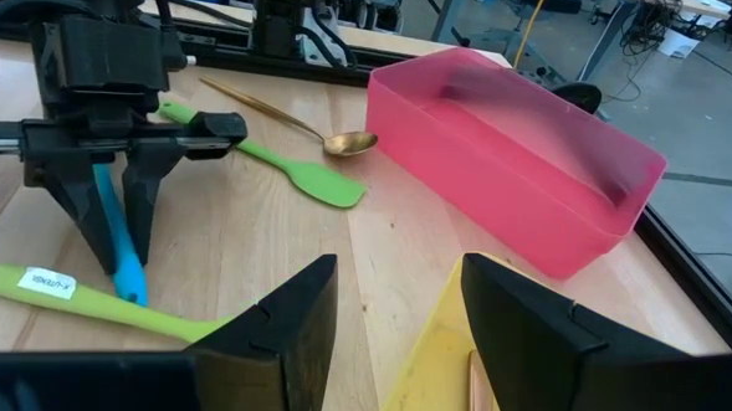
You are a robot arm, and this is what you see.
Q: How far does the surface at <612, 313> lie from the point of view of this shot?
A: ~32.7 centimetres.
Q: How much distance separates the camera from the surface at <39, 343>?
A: ~21.1 centimetres.
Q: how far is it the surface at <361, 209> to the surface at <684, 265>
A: ~30.1 centimetres.
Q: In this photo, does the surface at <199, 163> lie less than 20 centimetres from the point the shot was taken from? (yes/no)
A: No.
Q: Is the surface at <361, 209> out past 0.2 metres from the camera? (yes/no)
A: Yes.
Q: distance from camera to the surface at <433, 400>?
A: ~24.0 centimetres.
